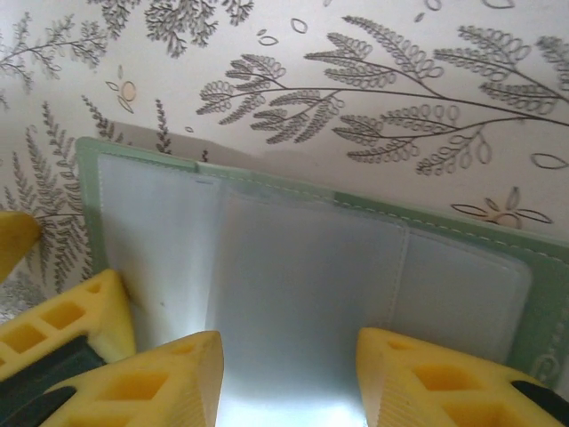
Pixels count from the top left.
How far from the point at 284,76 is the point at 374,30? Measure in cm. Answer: approximately 2.7 centimetres
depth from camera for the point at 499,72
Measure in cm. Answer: approximately 7.6 centimetres
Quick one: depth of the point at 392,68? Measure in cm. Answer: approximately 8.6 centimetres
